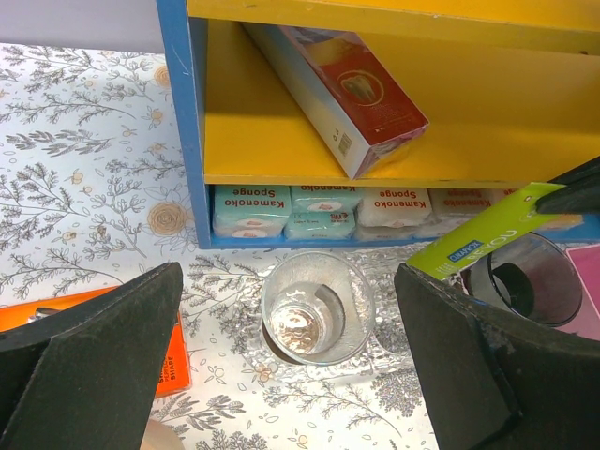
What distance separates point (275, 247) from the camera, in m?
It's roughly 0.393 m from the lens.

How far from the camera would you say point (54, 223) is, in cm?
36.8 cm, roughly.

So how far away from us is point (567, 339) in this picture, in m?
Roughly 0.075 m.

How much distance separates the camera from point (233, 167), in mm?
That's 261 mm.

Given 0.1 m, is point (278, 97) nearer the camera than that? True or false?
False.

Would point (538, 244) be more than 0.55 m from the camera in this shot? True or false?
False.

